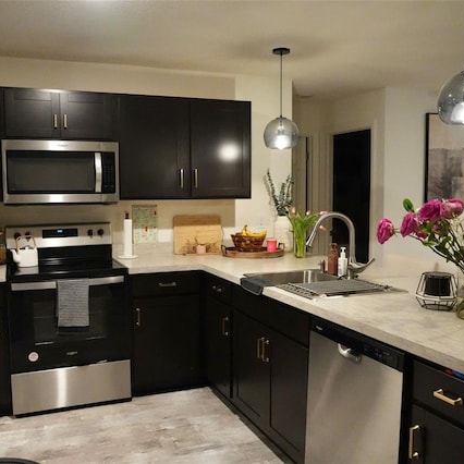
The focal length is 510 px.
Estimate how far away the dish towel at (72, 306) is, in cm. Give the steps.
Edge pixels: (72, 279), (72, 328)
Real span ~ 31.0 cm
Apparent span = 328 - 279 = 49 px
Distance from the camera = focal length * real span / apparent span = 510 * 31.0 / 49 = 322.7 cm
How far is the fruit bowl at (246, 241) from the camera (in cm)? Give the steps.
Edge pixels: (231, 237), (265, 239)
Real span ~ 26.0 cm
Apparent span = sqrt((265 - 231)**2 + (239 - 237)**2) = 34 px
Distance from the camera = focal length * real span / apparent span = 510 * 26.0 / 34 = 390.0 cm
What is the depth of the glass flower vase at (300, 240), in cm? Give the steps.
Edge pixels: (300, 227), (300, 258)
Real span ~ 23.1 cm
Apparent span = 258 - 227 = 31 px
Distance from the camera = focal length * real span / apparent span = 510 * 23.1 / 31 = 380.0 cm
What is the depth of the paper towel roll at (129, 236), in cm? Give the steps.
Edge pixels: (128, 218), (128, 259)
Real span ~ 30.1 cm
Apparent span = 259 - 218 = 41 px
Distance from the camera = focal length * real span / apparent span = 510 * 30.1 / 41 = 374.4 cm
